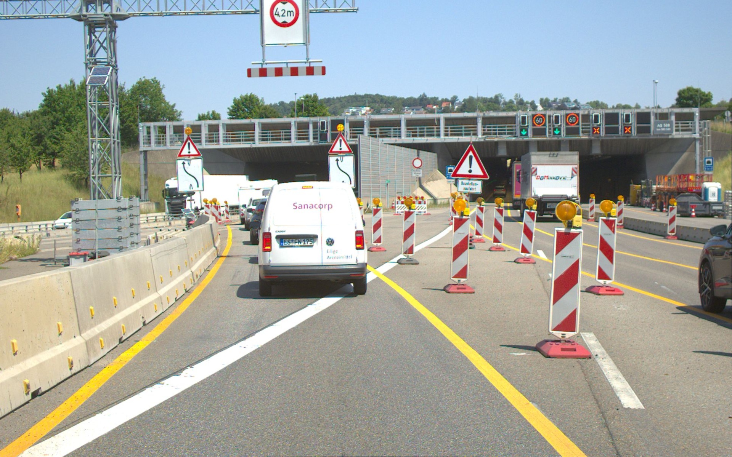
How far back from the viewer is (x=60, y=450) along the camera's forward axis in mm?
8033

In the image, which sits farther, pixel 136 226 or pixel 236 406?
pixel 136 226

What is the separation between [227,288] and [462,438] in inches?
593

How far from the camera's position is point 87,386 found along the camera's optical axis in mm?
10833

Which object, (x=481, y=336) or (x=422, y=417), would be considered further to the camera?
(x=481, y=336)

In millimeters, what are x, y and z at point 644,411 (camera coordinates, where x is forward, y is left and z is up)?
(9635, -2074, -1379)

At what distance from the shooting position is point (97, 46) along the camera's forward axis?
106ft

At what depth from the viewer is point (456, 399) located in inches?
401

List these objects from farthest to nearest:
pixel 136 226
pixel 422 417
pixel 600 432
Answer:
pixel 136 226 > pixel 422 417 > pixel 600 432

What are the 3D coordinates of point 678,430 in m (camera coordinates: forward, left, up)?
(8.73, -2.10, -1.38)

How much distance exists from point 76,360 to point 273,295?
9642 millimetres

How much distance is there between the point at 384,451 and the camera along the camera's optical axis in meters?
8.13

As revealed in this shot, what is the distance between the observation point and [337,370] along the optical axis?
469 inches

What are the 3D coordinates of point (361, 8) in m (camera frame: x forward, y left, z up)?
(33.46, 0.05, 5.49)

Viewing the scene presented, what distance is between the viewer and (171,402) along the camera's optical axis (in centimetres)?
997

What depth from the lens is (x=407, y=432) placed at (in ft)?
28.4

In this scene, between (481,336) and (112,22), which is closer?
(481,336)

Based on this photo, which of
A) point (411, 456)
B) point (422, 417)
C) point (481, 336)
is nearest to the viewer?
point (411, 456)

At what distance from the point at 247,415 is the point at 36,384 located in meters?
1.69

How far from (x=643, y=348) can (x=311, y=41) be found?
68.3ft

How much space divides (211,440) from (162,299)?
29.3 ft

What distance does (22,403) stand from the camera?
9.41 m

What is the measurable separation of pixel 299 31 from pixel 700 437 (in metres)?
25.8
